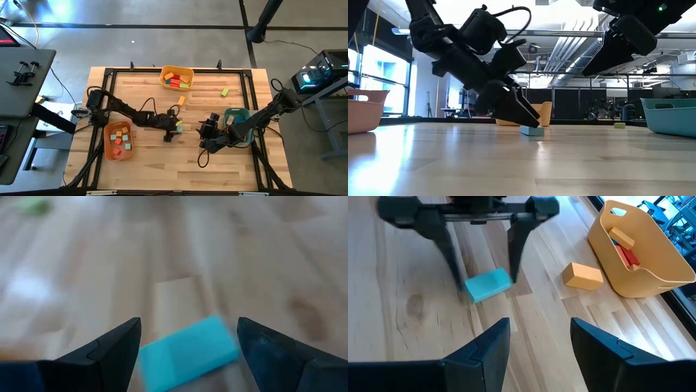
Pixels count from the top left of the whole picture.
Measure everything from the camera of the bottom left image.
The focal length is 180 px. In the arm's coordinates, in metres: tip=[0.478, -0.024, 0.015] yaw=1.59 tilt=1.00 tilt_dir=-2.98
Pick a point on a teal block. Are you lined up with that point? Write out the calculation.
Teal block: pixel (187, 354)
Where the gripper would land if lowered vertically: (193, 333)
Offset right in the image ≈ -0.004 m
Offset up in the image ≈ -0.014 m
Image right, in the arm's axes = (cos(yaw), sin(yaw)) = (cos(1.59), sin(1.59)) = (-0.019, 1.000)
Image up, in the arm's axes = (-sin(yaw), cos(yaw)) = (-1.000, -0.019)
Move = offset right × image right + offset up × image up = -0.004 × (-0.019, 1.000) + (-0.014) × (-1.000, -0.019) = (0.014, -0.004) m
New position = tip + move = (0.478, -0.024) + (0.014, -0.004) = (0.492, -0.028) m
Length of the move = √(0.014² + (-0.004)²) = 0.015 m
Lined up (within 0.02 m)? 0.015 < 0.02, so yes
